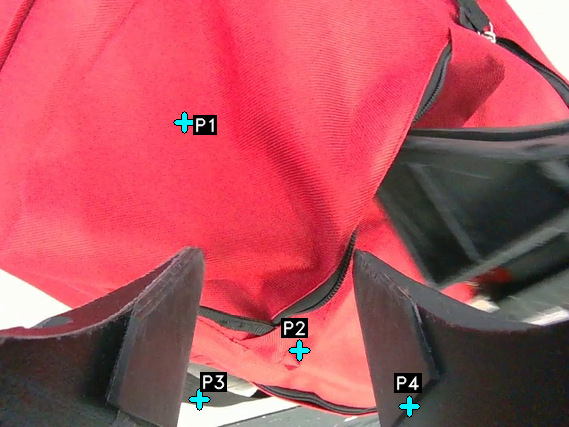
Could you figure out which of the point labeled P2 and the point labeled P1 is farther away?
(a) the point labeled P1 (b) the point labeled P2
(b) the point labeled P2
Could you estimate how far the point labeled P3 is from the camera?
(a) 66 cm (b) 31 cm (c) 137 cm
(b) 31 cm
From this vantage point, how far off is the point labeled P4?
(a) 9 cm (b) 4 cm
(a) 9 cm
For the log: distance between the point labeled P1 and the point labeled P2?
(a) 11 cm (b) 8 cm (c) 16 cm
(c) 16 cm
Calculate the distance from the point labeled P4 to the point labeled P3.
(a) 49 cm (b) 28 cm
(b) 28 cm
